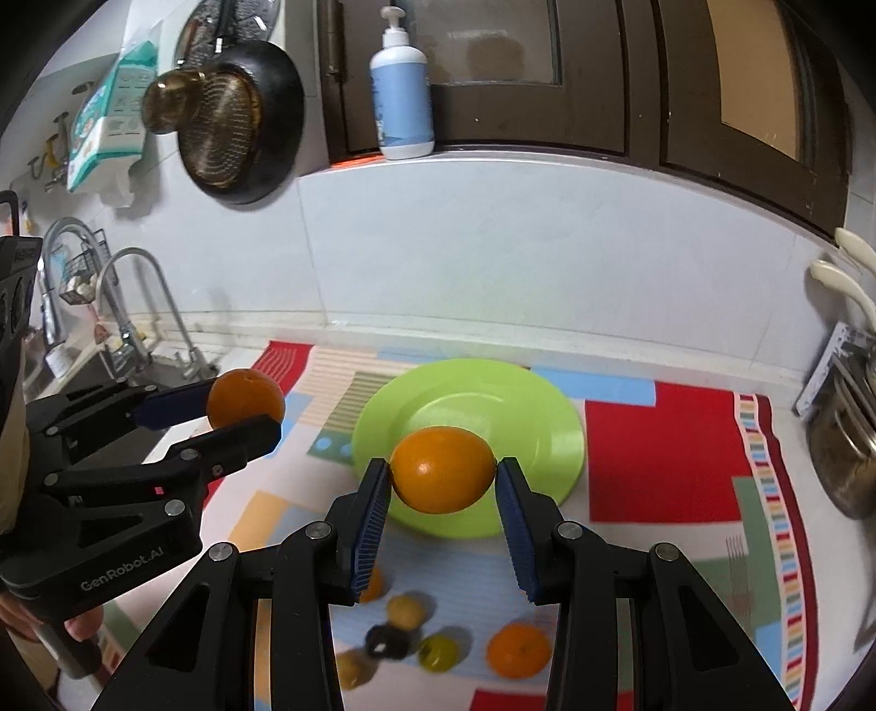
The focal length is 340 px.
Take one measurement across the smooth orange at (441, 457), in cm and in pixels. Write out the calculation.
Real size ≈ 3.0 cm
Edge pixels: (438, 426), (448, 513)
Size in the image = sqrt((448 - 438)^2 + (513 - 426)^2) = 88 px
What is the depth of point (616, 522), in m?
0.240
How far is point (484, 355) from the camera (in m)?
0.393
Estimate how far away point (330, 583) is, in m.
0.061
